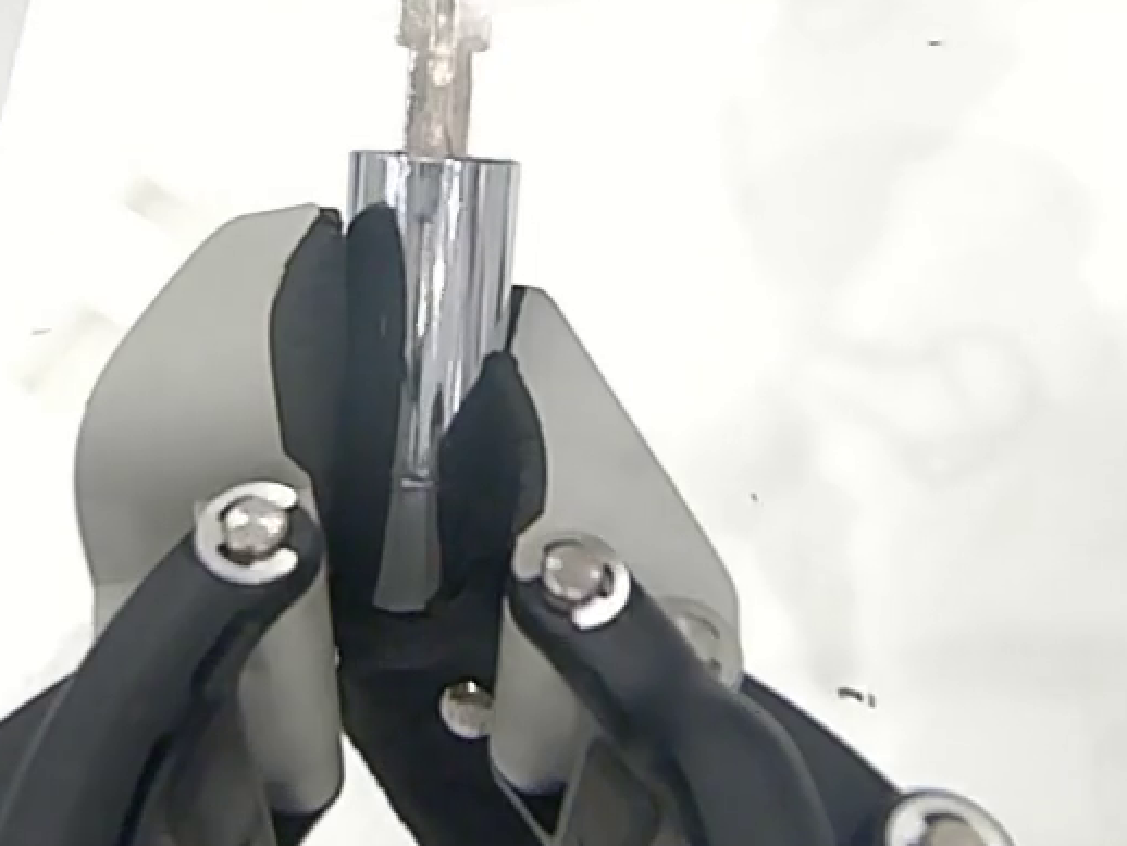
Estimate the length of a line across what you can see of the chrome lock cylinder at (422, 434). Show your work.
Actual size ≈ 4.7 cm
Endpoints: (416, 610), (434, 156)
Size in the image = √((434 − 416)² + (610 − 156)²) = 454 px
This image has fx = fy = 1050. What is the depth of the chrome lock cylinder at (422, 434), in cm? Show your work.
Distance from the camera = focal length × actual size / size in the image = 1050 × 4.7 / 454 = 10.9 cm
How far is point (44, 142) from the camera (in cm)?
56.6
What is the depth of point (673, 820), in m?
0.071
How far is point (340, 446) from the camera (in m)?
0.109
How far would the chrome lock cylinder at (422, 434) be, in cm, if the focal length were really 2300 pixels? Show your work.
Distance from the camera = focal length × actual size / size in the image = 2300 × 4.7 / 454 = 23.8 cm
